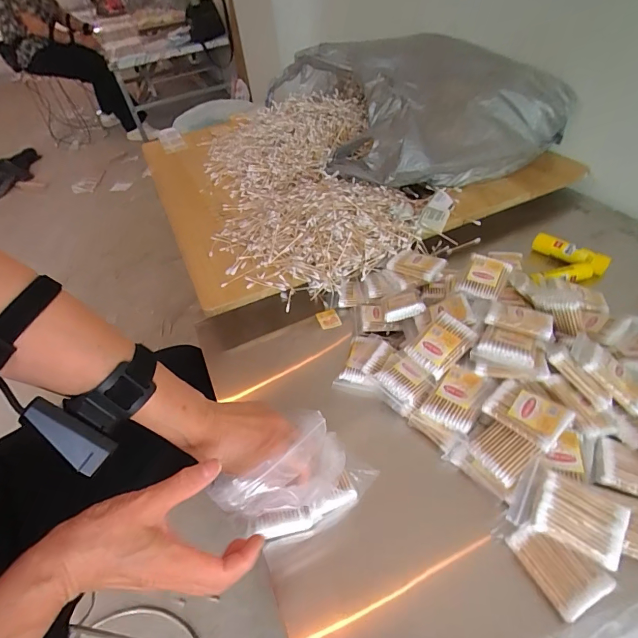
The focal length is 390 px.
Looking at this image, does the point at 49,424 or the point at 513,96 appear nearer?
the point at 49,424

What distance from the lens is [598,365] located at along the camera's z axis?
42.8 cm

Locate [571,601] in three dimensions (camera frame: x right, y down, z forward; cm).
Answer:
(21.2, 23.7, 33.0)

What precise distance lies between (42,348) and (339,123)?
75.8cm

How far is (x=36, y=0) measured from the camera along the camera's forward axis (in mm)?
1994

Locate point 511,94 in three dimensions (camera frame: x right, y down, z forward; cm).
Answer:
(32.1, -37.6, 66.0)

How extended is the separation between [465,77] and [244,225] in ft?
1.680

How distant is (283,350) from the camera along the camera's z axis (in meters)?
0.680

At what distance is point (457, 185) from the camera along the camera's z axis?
0.721m

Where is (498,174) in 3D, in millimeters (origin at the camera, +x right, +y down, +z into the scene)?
(327, -263, 718)

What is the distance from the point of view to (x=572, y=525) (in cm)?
35.5

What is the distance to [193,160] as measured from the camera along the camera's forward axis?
0.960 metres

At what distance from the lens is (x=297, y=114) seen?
35.01 inches

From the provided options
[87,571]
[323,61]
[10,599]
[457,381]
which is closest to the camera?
[10,599]

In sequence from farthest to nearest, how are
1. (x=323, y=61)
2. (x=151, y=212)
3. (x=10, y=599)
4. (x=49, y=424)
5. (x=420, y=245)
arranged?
(x=151, y=212) > (x=323, y=61) > (x=420, y=245) > (x=49, y=424) > (x=10, y=599)

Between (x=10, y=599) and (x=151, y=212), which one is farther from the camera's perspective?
(x=151, y=212)

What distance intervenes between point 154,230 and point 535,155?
1.449 metres

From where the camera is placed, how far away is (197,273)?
63.2 cm

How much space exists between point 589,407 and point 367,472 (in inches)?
9.73

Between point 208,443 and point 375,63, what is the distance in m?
0.796

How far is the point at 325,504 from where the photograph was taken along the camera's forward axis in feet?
1.317

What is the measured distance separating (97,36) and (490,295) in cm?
252.9

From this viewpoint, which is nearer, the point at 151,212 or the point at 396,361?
the point at 396,361
